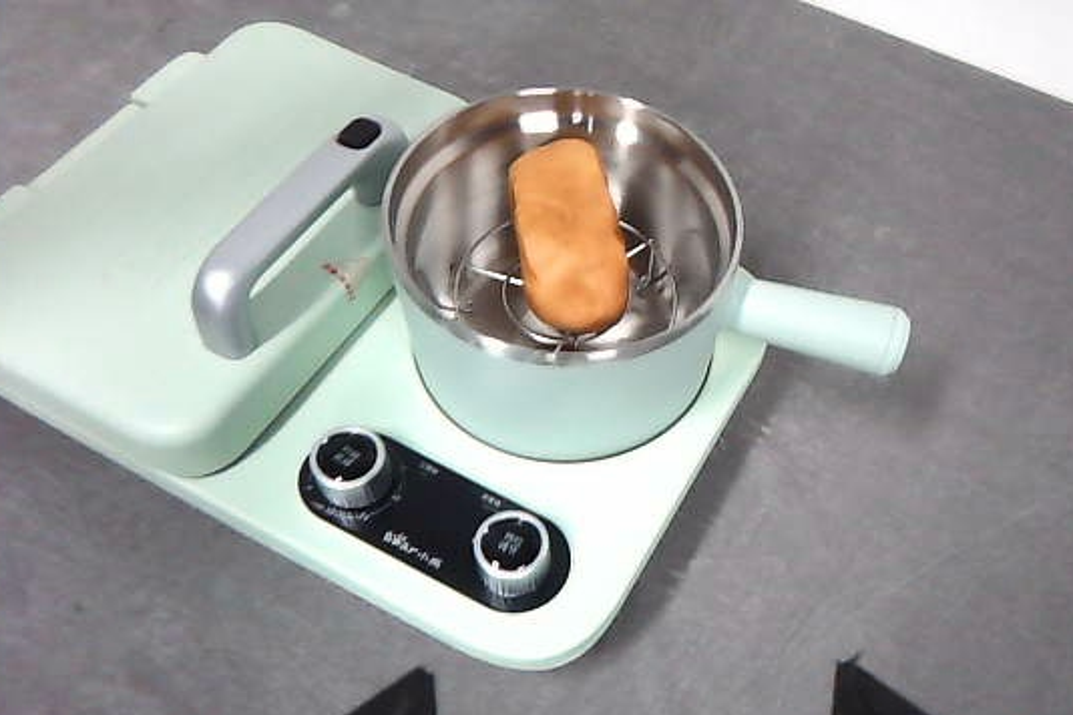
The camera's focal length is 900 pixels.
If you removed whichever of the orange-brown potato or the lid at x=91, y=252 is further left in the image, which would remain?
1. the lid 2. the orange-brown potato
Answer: 2
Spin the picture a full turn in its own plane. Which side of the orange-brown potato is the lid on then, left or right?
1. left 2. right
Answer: 1
